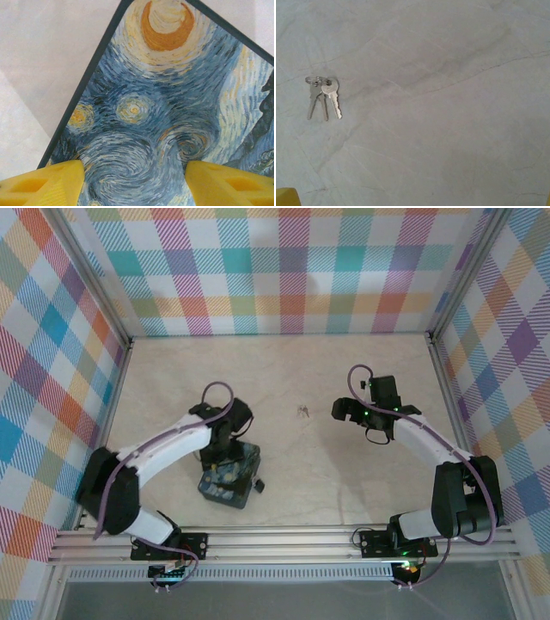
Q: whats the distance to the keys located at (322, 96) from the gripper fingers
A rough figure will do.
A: 175 mm
